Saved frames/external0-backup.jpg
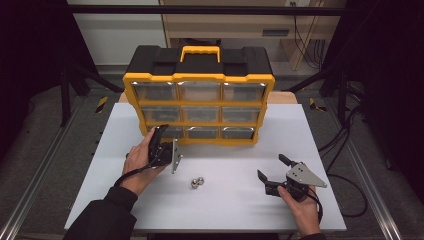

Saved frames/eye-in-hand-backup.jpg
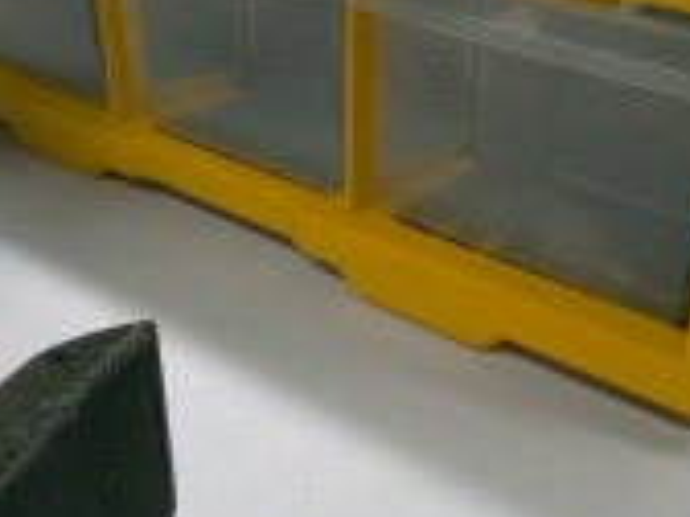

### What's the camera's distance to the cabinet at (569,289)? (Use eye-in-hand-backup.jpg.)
The estimated depth of the cabinet at (569,289) from the camera is 25.0 cm.

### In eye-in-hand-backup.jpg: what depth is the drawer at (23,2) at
The drawer at (23,2) sits 39.1 cm from the camera.

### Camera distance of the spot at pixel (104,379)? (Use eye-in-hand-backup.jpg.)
The range from the camera to the spot at pixel (104,379) is 8.4 cm.

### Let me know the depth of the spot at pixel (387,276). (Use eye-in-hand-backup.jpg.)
The range from the camera to the spot at pixel (387,276) is 28.1 cm.

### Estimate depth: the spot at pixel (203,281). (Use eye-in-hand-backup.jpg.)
Along the camera's viewing axis, the spot at pixel (203,281) is 30.7 cm out.

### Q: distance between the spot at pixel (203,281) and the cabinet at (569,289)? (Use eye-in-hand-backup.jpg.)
The 3D distance between the spot at pixel (203,281) and the cabinet at (569,289) comes to 12.4 cm.

